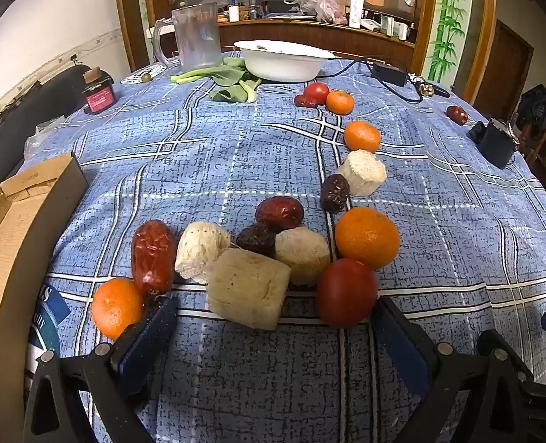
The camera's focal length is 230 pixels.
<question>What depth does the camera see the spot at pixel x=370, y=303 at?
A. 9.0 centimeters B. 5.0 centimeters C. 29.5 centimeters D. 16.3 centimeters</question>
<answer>A</answer>
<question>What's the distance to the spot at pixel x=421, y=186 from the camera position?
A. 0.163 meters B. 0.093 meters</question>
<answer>A</answer>
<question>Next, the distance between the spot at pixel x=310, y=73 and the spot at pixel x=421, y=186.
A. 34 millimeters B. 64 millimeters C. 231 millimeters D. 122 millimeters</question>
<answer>C</answer>
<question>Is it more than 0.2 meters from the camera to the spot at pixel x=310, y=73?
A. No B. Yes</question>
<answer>B</answer>
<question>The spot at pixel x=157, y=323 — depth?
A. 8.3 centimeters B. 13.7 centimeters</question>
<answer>A</answer>
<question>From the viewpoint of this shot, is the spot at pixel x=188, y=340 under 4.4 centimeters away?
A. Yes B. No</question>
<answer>B</answer>
